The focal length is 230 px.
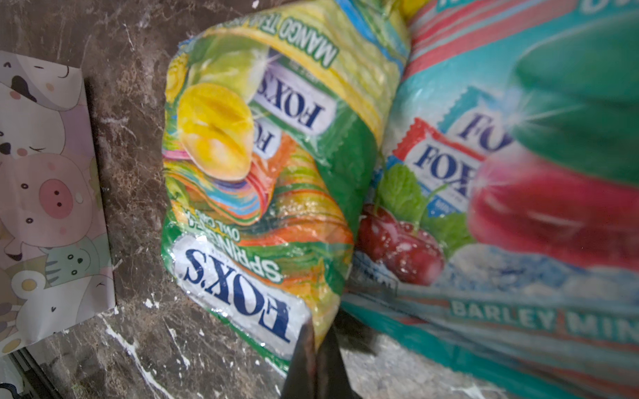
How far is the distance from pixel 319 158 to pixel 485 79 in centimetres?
4.8

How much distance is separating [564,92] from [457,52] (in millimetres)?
26

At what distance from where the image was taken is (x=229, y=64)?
75 millimetres

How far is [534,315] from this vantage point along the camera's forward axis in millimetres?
60

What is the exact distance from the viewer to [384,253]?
80 mm

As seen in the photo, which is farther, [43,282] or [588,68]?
[43,282]

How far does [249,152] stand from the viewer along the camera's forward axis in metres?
0.075

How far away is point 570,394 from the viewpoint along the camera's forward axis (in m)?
0.062

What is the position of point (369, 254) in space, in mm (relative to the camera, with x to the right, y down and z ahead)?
(18, 19, 84)

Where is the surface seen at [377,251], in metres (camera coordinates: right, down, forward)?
(0.020, 0.017, 0.082)

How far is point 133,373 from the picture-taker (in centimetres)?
21.9

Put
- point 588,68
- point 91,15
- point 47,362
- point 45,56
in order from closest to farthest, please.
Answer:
point 588,68 → point 91,15 → point 45,56 → point 47,362

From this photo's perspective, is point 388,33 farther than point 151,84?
No

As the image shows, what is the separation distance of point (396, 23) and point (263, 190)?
62mm

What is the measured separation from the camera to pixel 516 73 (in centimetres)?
5.8

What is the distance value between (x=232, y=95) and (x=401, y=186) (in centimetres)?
6.1

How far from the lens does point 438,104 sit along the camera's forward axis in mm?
70
